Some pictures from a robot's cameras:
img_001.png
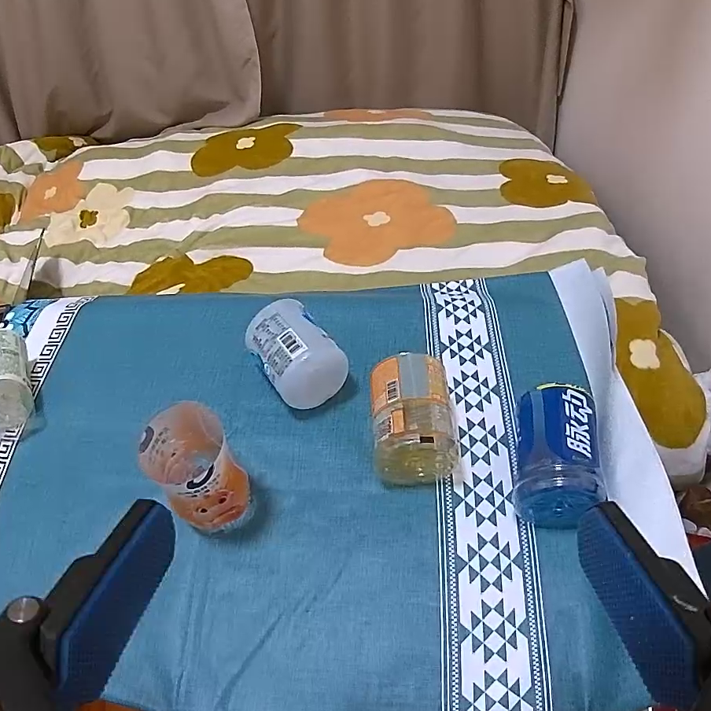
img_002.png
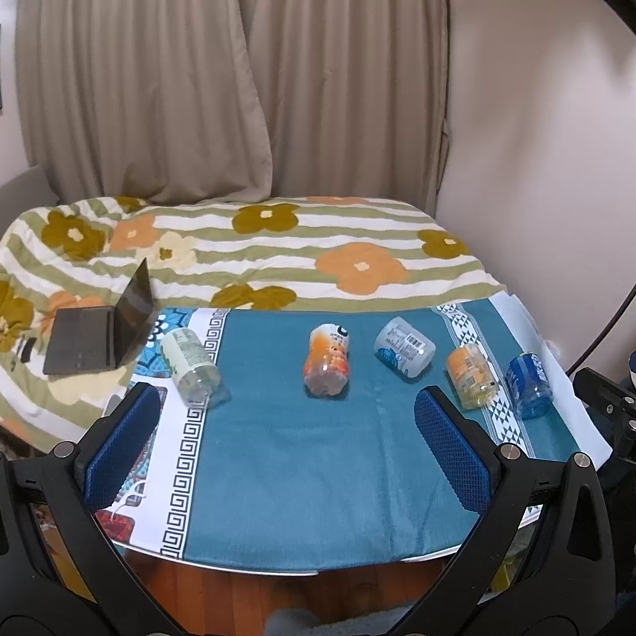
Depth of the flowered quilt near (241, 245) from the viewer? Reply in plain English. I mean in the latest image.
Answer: I'd say 106.6 centimetres.
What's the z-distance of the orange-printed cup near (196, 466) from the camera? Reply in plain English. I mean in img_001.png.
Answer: Somewhere near 27.7 centimetres.
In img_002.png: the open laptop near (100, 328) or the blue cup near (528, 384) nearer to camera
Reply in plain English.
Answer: Closer: the blue cup
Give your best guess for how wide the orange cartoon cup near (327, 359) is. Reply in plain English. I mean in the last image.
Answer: About 5.5 centimetres.
